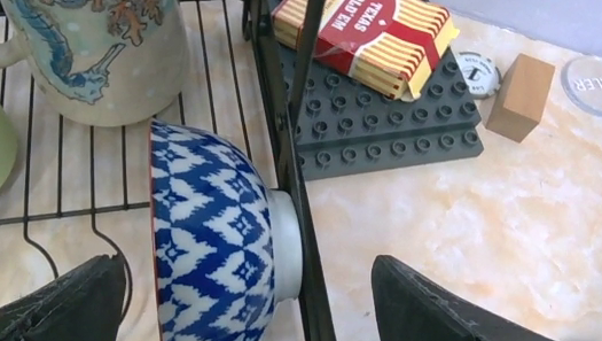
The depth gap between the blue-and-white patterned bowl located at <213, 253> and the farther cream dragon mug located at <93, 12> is 51 millimeters.
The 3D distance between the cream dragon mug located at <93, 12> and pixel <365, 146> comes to 173 millimeters.
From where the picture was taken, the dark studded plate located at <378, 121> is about 307 millimeters away.
